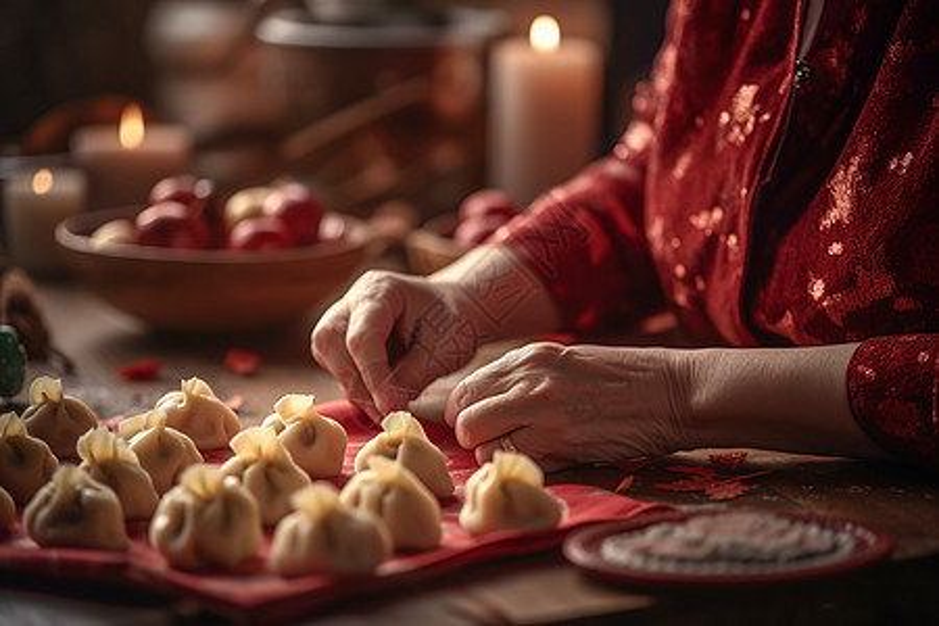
**depth of the dumpling at x=328, y=537
Reply in plain English.**
From where the picture was taken, the dumpling at x=328, y=537 is about 1.14 m away.

**Compute the depth of the ceramic plate at x=723, y=547 in camera coordinates. Reply in plain English.**
The z-distance from the camera to the ceramic plate at x=723, y=547 is 1.16 m.

**Let me know the depth of the wooden bowl at x=211, y=276. Reply in plain English.**
The depth of the wooden bowl at x=211, y=276 is 1.59 m.

